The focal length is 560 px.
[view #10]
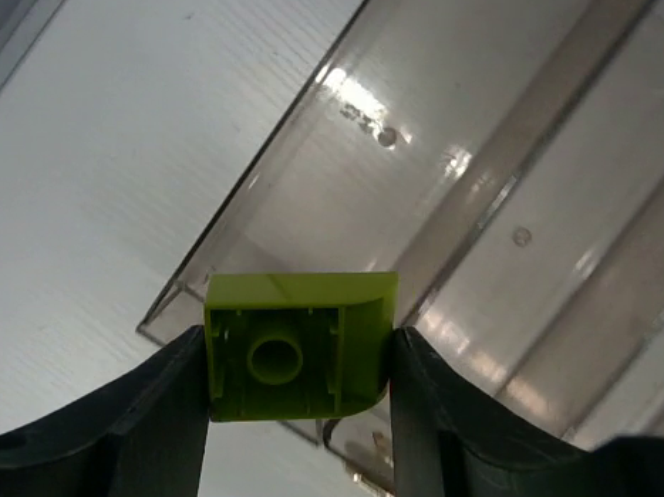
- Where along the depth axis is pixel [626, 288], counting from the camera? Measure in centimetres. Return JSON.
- {"answer_cm": 26.9}
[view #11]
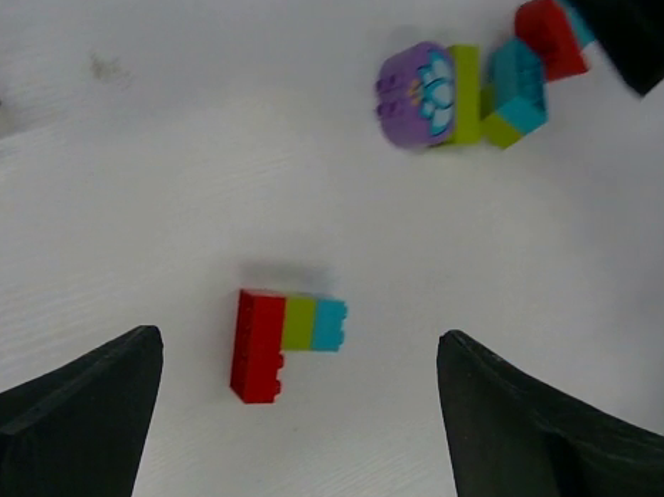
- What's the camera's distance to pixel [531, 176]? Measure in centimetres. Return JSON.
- {"answer_cm": 43.1}
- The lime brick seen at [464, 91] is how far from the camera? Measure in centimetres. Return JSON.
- {"answer_cm": 36.1}
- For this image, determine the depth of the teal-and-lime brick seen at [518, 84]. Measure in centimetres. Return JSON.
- {"answer_cm": 36.7}
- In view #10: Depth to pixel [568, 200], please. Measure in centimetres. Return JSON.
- {"answer_cm": 26.1}
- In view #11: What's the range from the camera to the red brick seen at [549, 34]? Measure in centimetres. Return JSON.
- {"answer_cm": 39.9}
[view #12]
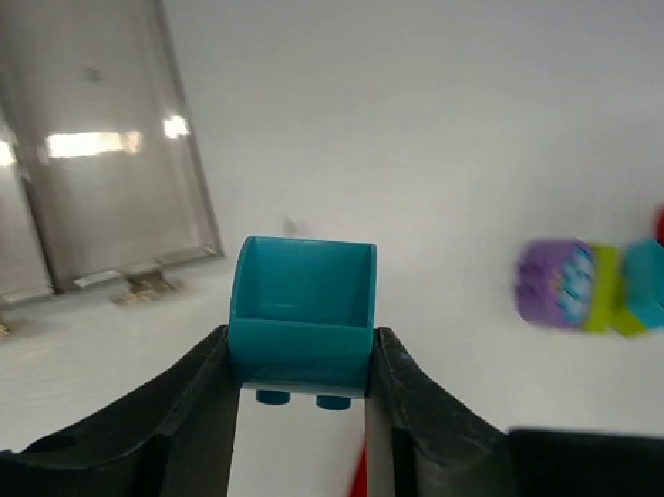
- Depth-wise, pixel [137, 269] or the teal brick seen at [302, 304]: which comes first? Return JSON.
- {"answer": "teal brick seen at [302, 304]"}
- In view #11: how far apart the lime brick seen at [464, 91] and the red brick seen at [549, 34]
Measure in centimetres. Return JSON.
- {"answer_cm": 9.3}
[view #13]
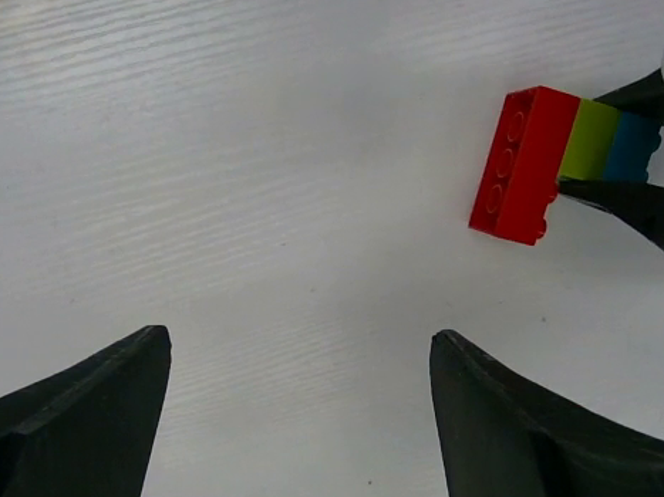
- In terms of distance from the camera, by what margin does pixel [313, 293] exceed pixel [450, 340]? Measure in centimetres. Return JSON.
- {"answer_cm": 13.5}
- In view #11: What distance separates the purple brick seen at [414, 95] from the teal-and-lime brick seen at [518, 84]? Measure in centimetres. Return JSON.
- {"answer_cm": 7.5}
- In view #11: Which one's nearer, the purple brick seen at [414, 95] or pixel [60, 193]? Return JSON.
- {"answer": "pixel [60, 193]"}
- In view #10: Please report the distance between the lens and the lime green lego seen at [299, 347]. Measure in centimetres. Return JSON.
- {"answer_cm": 12.4}
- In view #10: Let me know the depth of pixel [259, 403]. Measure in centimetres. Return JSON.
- {"answer_cm": 12.9}
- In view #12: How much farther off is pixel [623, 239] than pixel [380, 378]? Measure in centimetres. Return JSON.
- {"answer_cm": 32.7}
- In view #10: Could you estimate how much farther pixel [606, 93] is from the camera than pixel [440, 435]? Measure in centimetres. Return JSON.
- {"answer_cm": 18.0}
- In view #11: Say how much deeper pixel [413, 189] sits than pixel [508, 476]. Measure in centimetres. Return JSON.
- {"answer_cm": 29.4}
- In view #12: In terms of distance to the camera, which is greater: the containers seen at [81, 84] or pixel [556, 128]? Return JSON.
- {"answer": "pixel [556, 128]"}
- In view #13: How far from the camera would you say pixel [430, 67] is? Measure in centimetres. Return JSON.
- {"answer_cm": 25.2}
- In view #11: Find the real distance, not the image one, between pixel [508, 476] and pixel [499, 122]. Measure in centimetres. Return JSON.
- {"answer_cm": 32.4}
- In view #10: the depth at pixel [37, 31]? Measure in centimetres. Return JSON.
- {"answer_cm": 23.7}
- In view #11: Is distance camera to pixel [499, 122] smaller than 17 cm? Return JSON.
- {"answer": false}
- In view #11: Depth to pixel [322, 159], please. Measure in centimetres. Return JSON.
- {"answer_cm": 35.5}
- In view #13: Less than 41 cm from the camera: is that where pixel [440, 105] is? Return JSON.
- {"answer": true}
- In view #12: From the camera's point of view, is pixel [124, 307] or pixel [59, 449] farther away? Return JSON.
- {"answer": "pixel [124, 307]"}
